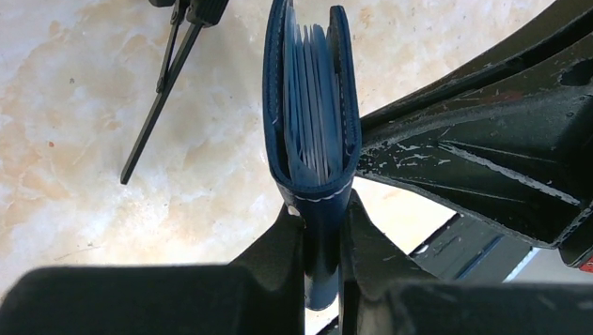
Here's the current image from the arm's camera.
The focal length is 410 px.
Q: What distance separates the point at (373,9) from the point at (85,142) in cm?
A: Looks like 20.8 cm.
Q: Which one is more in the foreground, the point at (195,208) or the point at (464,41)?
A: The point at (195,208) is closer to the camera.
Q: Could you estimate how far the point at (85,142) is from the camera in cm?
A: It's 22.0 cm away.
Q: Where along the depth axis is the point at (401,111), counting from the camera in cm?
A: That's 13.5 cm.
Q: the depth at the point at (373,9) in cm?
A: Somewhere near 29.0 cm.
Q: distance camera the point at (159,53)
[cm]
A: Its depth is about 22.7 cm.
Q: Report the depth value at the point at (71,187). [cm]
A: Roughly 22.2 cm.
